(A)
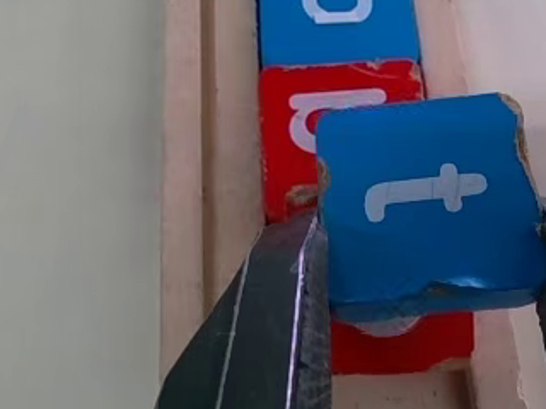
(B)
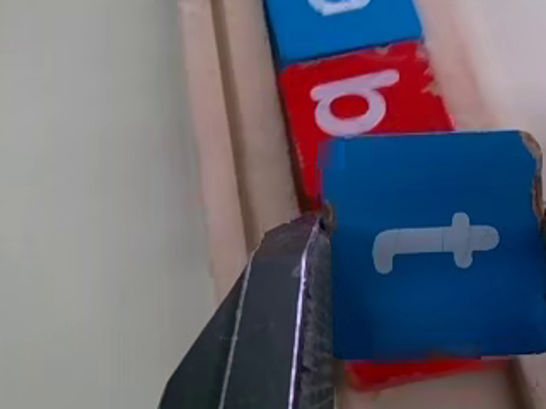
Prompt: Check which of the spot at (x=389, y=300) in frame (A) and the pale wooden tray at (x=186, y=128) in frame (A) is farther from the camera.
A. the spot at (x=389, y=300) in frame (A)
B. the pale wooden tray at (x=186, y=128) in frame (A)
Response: B. the pale wooden tray at (x=186, y=128) in frame (A)

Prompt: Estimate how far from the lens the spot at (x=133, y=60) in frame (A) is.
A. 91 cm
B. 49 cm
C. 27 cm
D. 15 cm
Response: D. 15 cm

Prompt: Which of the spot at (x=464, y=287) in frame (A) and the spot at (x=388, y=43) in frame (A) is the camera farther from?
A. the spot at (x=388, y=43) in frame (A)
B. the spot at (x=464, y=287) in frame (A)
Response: A. the spot at (x=388, y=43) in frame (A)

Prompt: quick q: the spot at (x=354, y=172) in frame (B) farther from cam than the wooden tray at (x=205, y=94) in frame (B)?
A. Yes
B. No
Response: B. No

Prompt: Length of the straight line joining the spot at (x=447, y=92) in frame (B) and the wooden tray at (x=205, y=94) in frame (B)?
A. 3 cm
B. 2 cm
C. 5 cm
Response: C. 5 cm

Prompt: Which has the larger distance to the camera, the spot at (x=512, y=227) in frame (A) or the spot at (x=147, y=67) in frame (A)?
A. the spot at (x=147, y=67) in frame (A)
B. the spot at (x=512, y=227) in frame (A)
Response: A. the spot at (x=147, y=67) in frame (A)

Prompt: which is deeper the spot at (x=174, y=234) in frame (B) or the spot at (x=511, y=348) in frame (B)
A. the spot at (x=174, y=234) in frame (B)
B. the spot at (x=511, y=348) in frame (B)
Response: A. the spot at (x=174, y=234) in frame (B)

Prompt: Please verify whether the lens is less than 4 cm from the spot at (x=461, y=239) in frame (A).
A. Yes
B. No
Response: B. No

